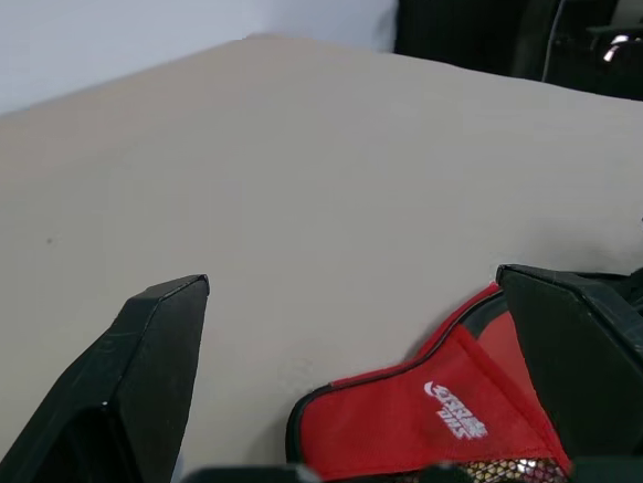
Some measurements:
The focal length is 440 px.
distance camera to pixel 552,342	8.4 cm
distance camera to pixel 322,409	19.8 cm
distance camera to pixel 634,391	6.3 cm
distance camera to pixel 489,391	20.9 cm
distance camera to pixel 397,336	24.4 cm
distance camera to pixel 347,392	20.6 cm
